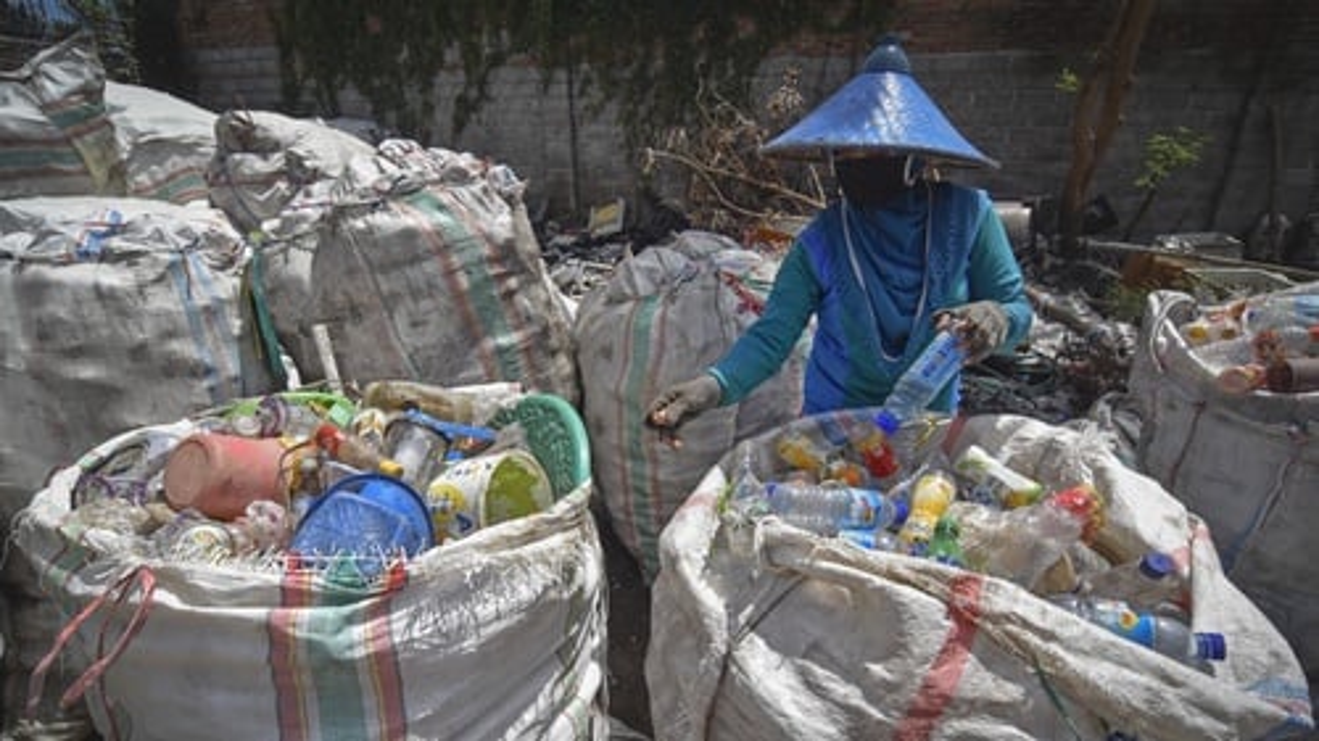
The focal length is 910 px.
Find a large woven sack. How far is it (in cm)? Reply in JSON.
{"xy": [328, 628], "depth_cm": 121.9}
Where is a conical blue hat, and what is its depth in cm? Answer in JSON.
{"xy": [879, 117], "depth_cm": 166.6}
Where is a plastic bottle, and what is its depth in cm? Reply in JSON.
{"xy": [1148, 628], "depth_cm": 118.0}
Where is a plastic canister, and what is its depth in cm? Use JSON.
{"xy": [222, 473], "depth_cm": 149.6}
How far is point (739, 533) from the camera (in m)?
1.357
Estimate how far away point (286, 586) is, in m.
1.218
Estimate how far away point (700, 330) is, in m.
2.210
